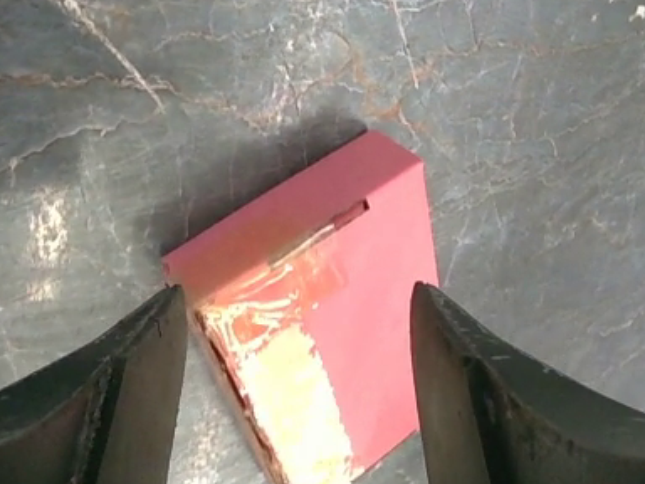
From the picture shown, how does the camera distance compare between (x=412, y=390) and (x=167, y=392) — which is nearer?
(x=167, y=392)

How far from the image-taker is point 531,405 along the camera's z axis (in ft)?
0.270

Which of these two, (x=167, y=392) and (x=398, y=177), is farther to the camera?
(x=398, y=177)

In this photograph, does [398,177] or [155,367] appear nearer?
[155,367]

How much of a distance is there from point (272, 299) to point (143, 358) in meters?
0.080

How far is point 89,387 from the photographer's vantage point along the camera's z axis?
89 millimetres

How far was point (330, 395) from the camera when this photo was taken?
22.3cm

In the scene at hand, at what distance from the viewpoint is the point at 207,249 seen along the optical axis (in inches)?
7.35

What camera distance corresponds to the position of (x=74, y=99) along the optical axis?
0.510ft

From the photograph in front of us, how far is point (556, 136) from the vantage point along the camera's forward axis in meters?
0.279

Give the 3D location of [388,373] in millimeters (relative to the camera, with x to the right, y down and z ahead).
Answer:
(24, 47, 238)

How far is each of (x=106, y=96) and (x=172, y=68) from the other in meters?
0.018

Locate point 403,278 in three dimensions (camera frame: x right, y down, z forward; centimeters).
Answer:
(2.7, 1.2, 21.9)

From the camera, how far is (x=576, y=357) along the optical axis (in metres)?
0.397

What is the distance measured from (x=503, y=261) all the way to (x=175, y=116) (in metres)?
0.179

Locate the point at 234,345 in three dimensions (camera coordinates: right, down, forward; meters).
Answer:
(-0.025, 0.029, 0.185)

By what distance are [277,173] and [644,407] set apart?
0.437 meters

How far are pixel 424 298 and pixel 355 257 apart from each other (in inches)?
2.50

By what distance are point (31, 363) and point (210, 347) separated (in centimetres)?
5.0

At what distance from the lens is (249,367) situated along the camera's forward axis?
0.634 ft

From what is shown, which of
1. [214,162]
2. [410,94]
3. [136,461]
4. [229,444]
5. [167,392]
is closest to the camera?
[136,461]

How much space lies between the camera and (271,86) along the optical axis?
0.185 m

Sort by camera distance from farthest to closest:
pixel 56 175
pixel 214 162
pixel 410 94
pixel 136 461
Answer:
pixel 410 94, pixel 214 162, pixel 56 175, pixel 136 461
